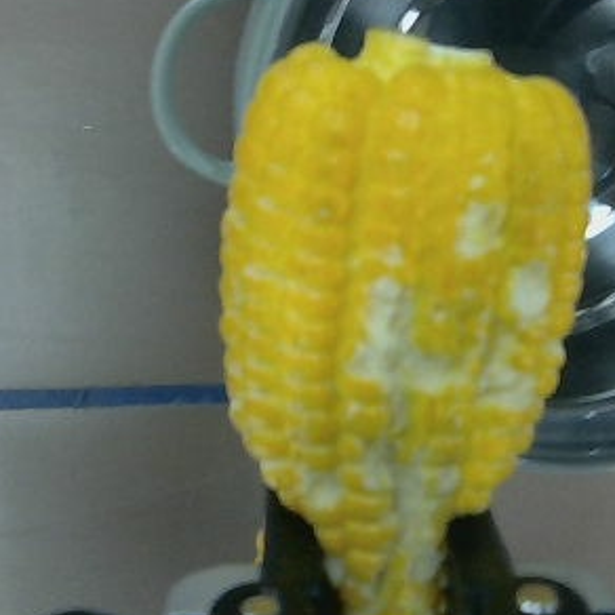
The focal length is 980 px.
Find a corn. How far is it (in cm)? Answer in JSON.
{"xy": [405, 222], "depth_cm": 12.1}
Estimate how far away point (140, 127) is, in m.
0.451
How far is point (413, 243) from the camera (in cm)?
12.1
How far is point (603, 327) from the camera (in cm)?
41.1
